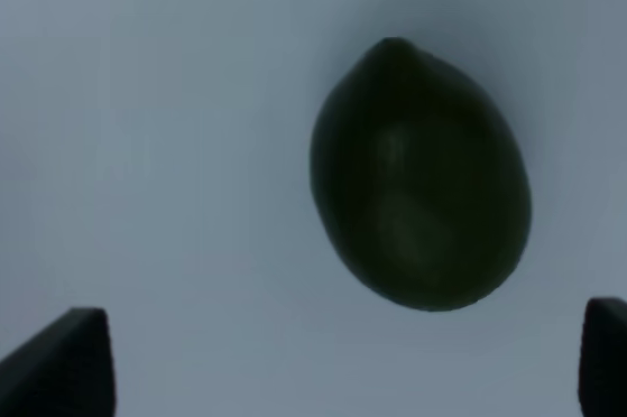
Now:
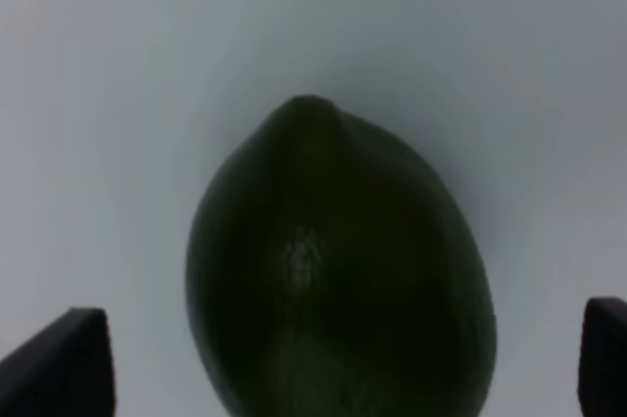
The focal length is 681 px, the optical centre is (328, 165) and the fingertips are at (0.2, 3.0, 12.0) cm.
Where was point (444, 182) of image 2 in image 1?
[494, 100]
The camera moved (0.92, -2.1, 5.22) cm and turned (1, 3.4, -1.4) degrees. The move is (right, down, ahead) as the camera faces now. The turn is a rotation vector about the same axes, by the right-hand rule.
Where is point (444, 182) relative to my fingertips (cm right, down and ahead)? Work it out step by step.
In image 1: (494, 100)
Lens distortion: small
Without the rotation = (494, 100) rotated by (-1, -3.4, 1.4) degrees = (453, 116)
Disparity in y = 116 − 182 = -66 px
Pixels from centre = 116 − 165 = -49 px
Depth = (focal length × move down − pixels from centre × move ahead) ÷ disparity = (681 × (-2.1) − (-49) × 5.22) ÷ (-66) = (-1430.1 − (-255.78)) ÷ (-66) = -1174.32 ÷ (-66) = 17.8 cm
Right of the camera = (x − centre x) × depth ÷ focal length = (444 − 328) × 17.8 ÷ 681 = 3.0 cm
Down from the camera = (y − centre y) × depth ÷ focal length = (182 − 165) × 17.8 ÷ 681 = 0.4 cm
From the fingertips = (right, down, depth) − fingertips = (3.0, 0.4, 17.8) − (0.2, 3.0, 12.0) = (2.8, -2.6, 5.8) cm
Between the fingers? no
